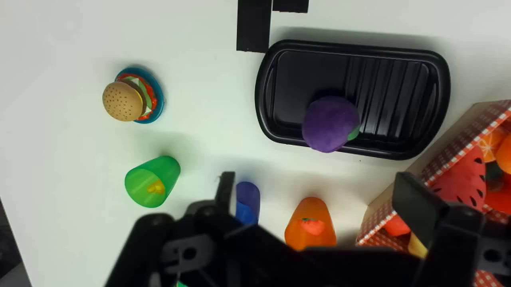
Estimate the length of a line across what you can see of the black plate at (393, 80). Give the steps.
Real size ≈ 25.8 cm
Edge pixels: (255, 92), (447, 108)
Size in the image = √((447 - 255)² + (108 - 92)²) = 193 px
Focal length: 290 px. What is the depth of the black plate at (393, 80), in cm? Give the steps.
Distance = focal length · real size / size in the image = 290 · 25.8 / 193 = 38.8 cm
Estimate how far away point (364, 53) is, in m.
0.386
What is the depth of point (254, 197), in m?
0.499
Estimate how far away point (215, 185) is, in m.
0.556
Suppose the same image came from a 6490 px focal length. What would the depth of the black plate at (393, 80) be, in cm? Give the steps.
Distance = focal length · real size / size in the image = 6490 · 25.8 / 193 = 867.6 cm
